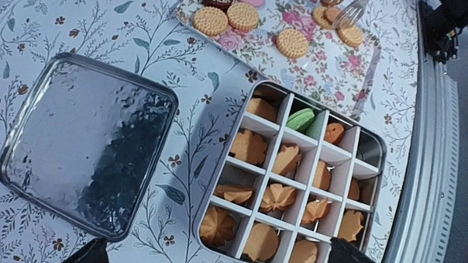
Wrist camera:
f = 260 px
Would a small leftward step of the gripper, as seen by the wrist camera, shrink its side-to-side gap to the lid?
1. yes
2. no
Answer:
1.
If a laser dot intended for the lid fell on the cookie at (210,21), would the dot be off to the left or right of where it should be?
1. left
2. right
Answer:
2.
